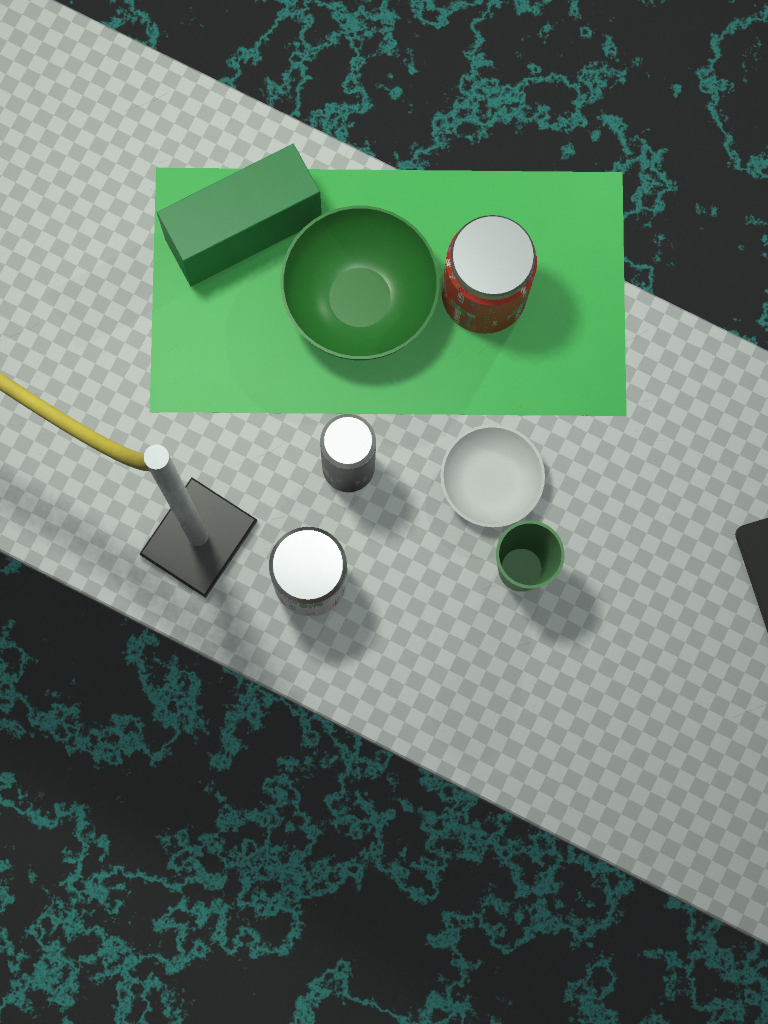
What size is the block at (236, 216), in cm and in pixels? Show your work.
Actual size ≈ 15.7 cm
Edges: (171, 250), (312, 178)
Apparent size = sqrt((312 - 171)^2 + (250 - 178)^2) = 158 px
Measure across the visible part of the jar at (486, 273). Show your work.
Actual size ≈ 8.6 cm
Edges: (445, 263), (531, 285)
Apparent size = sqrt((531 - 445)^2 + (285 - 263)^2) = 89 px
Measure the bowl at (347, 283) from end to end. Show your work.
Actual size ≈ 15.8 cm
Edges: (281, 283), (439, 283)
Apparent size = 439 - 281 = 158 px
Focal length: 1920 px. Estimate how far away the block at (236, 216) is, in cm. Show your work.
Distance from the camera = focal length * actual size / apparent size = 1920 * 15.7 / 158 = 190.8 cm
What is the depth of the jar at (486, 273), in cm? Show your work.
Distance from the camera = focal length * actual size / apparent size = 1920 * 8.6 / 89 = 185.5 cm
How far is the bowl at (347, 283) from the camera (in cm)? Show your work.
Distance from the camera = focal length * actual size / apparent size = 1920 * 15.8 / 158 = 192.0 cm
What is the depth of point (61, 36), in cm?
201.0
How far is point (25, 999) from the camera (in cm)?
256.5
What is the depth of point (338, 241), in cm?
195.7
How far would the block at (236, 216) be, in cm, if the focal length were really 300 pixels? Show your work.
Distance from the camera = focal length * actual size / apparent size = 300 * 15.7 / 158 = 29.8 cm
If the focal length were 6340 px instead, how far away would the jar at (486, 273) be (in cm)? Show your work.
Distance from the camera = focal length * actual size / apparent size = 6340 * 8.6 / 89 = 612.6 cm
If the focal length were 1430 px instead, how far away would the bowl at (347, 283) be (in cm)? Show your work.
Distance from the camera = focal length * actual size / apparent size = 1430 * 15.8 / 158 = 143.0 cm
